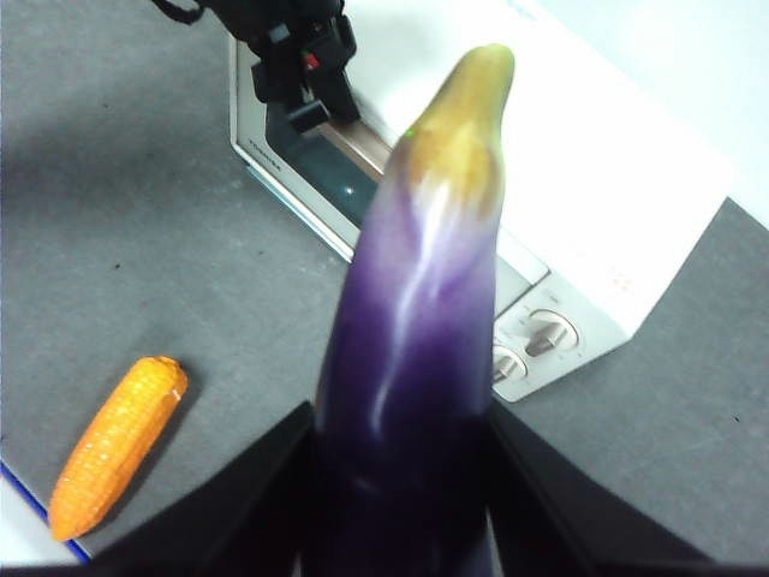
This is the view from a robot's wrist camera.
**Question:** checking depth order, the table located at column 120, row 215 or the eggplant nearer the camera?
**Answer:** eggplant

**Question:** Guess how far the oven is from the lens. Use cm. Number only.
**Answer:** 38.7

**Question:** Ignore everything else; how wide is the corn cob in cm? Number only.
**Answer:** 4.5

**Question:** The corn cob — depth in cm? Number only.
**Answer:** 38.6

